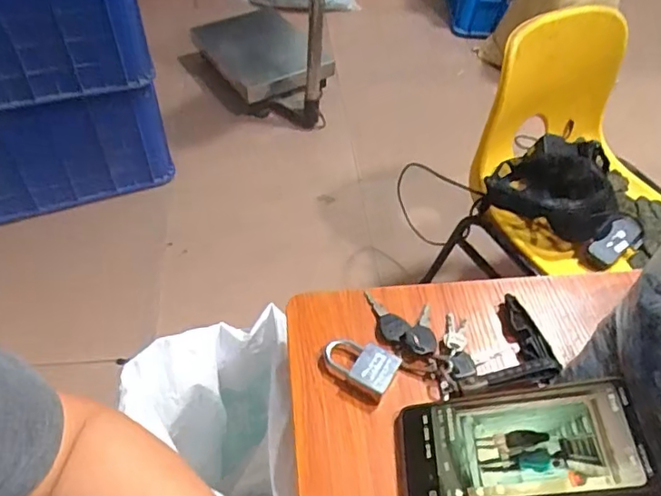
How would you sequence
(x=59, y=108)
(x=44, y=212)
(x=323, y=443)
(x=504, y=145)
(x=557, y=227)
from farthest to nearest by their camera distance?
(x=44, y=212) → (x=59, y=108) → (x=504, y=145) → (x=557, y=227) → (x=323, y=443)

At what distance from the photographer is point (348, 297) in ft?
1.672

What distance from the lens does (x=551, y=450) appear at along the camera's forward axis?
38.0 centimetres

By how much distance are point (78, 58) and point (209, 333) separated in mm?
910

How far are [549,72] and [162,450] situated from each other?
93.8 cm

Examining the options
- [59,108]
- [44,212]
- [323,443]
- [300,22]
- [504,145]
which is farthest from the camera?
[300,22]

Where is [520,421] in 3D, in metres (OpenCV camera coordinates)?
(0.139, 0.126, 0.401)

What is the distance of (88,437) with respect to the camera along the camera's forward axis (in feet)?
0.987

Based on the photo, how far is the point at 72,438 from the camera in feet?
0.981

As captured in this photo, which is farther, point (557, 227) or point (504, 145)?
point (504, 145)

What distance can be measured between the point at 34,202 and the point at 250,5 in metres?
1.296

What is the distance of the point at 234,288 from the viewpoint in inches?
53.04

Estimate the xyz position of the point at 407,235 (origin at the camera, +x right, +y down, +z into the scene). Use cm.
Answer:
(17.9, -2.9, 128.3)

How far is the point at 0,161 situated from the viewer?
49.88 inches

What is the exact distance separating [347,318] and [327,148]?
1174mm

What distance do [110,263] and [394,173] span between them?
2.463 ft

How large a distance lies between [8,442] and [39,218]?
1244 millimetres

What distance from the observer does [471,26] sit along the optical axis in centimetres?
218.0

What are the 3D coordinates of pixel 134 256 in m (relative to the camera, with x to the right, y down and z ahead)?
(-0.480, 0.021, 1.347)

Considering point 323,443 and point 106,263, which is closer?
point 323,443

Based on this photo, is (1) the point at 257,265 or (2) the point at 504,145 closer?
(2) the point at 504,145

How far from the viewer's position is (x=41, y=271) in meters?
1.375

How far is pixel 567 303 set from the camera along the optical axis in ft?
1.706
